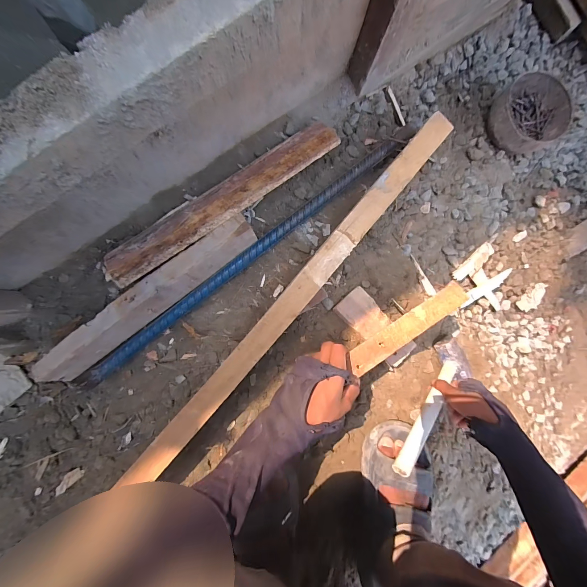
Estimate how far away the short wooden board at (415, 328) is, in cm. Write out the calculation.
Edges: (351, 366), (464, 290)
Actual size ≈ 21.3 cm
Size in the image = √((464 − 351)² + (366 − 290)²) = 136 px
Focal length ≈ 280 px
Depth = focal length × actual size / size in the image = 280 × 21.3 / 136 = 43.9 cm
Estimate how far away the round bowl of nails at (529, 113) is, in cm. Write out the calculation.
Edges: (488, 113), (572, 113)
Actual size ≈ 16.6 cm
Size in the image = 572 − 488 = 84 px
Depth = focal length × actual size / size in the image = 280 × 16.6 / 84 = 55.3 cm
